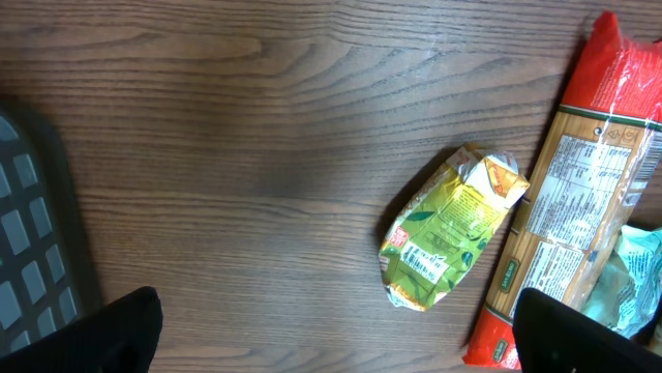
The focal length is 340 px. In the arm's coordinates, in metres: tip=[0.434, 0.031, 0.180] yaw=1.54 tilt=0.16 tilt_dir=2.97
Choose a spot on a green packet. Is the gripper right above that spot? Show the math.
Green packet: at (449, 219)
Going straight down, the gripper lands at: (327, 159)
Offset right in the picture ≈ 0.089 m
Offset up in the picture ≈ -0.033 m
Picture right, in the arm's axes = (cos(yaw), sin(yaw)) = (cos(1.54), sin(1.54)) = (0.031, 1.000)
Picture up, in the arm's axes = (-sin(yaw), cos(yaw)) = (-1.000, 0.031)
Move = offset right × picture right + offset up × picture up = 0.089 × (0.031, 1.000) + (-0.033) × (-1.000, 0.031) = (0.036, 0.088) m
Target = tip + move = (0.434, 0.031) + (0.036, 0.088) = (0.470, 0.119) m
Length of the move = √(0.036² + 0.088²) = 0.095 m
Lined up (within 0.02 m)? 0.095 ≥ 0.02, so no
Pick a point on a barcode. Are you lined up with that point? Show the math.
Barcode: at (426, 263)
Going straight down, the gripper lands at: (327, 159)
Offset right in the picture ≈ 0.077 m
Offset up in the picture ≈ -0.073 m
Picture right, in the arm's axes = (cos(yaw), sin(yaw)) = (cos(1.54), sin(1.54)) = (0.031, 1.000)
Picture up, in the arm's axes = (-sin(yaw), cos(yaw)) = (-1.000, 0.031)
Move = offset right × picture right + offset up × picture up = 0.077 × (0.031, 1.000) + (-0.073) × (-1.000, 0.031) = (0.075, 0.075) m
Target = tip + move = (0.434, 0.031) + (0.075, 0.075) = (0.509, 0.106) m
Length of the move = √(0.075² + 0.075²) = 0.106 m
Lined up (within 0.02 m)? 0.106 ≥ 0.02, so no
